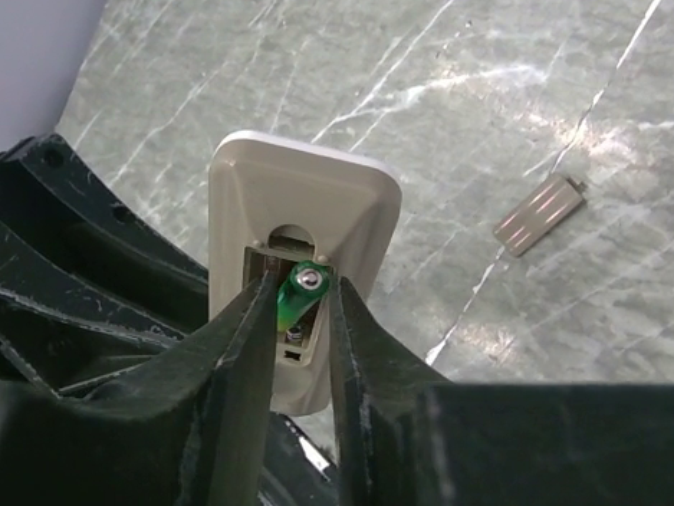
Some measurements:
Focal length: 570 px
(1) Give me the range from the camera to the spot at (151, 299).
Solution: 22.2 centimetres.
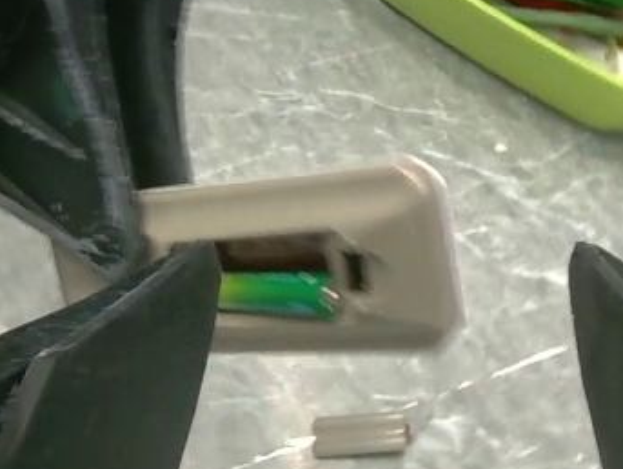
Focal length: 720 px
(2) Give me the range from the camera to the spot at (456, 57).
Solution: 65.0 centimetres.
